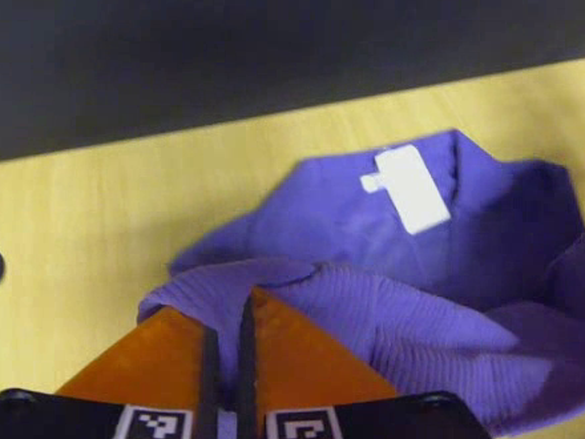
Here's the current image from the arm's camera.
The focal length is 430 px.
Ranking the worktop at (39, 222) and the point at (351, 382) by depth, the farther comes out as the worktop at (39, 222).
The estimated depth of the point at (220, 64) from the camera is 341 millimetres.
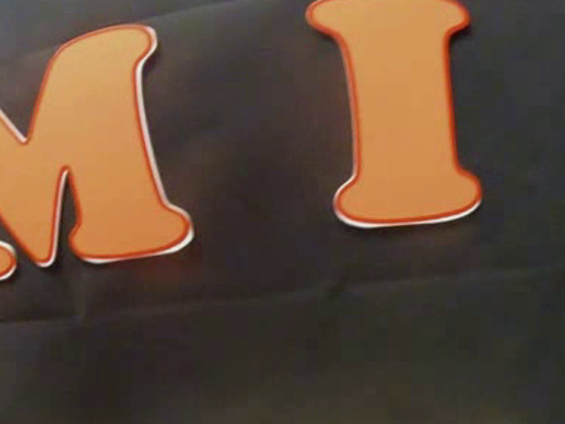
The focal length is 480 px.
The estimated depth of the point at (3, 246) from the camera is 521 millimetres.
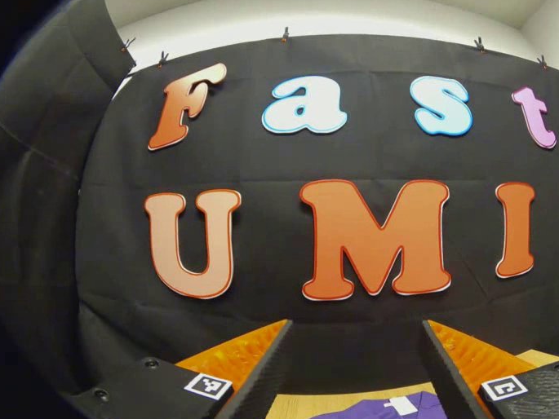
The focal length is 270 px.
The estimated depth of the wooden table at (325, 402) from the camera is 561 millimetres.
